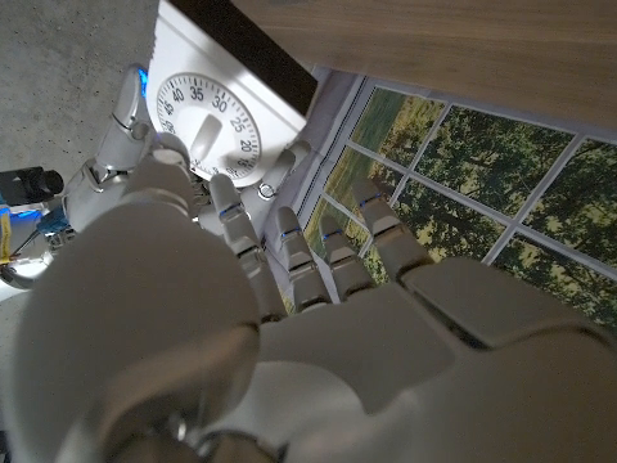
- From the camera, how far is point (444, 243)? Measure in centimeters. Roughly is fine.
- 51 centimeters.
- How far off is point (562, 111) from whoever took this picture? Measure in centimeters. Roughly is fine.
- 41 centimeters.
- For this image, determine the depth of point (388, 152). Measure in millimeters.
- 623 millimeters.
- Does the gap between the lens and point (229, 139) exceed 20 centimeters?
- No.
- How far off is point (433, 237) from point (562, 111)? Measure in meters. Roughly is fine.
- 0.22 meters.
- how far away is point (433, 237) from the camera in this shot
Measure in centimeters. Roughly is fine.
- 53 centimeters.
